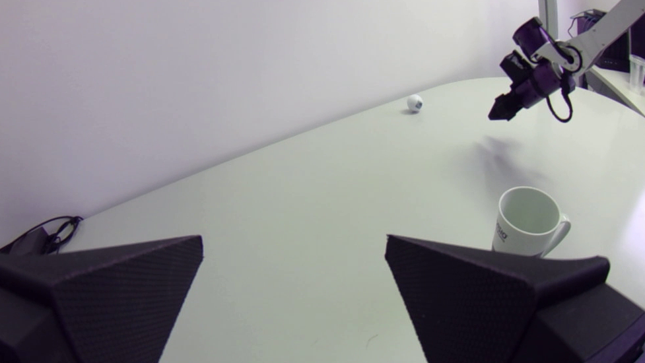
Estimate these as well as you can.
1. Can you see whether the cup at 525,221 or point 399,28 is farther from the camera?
Point 399,28
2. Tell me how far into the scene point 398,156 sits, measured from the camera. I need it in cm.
About 60.0 cm
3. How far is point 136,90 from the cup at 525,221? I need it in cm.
About 76.2 cm
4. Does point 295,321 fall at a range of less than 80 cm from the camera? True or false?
True
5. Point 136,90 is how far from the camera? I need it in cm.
About 55.7 cm
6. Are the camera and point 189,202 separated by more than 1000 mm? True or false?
False
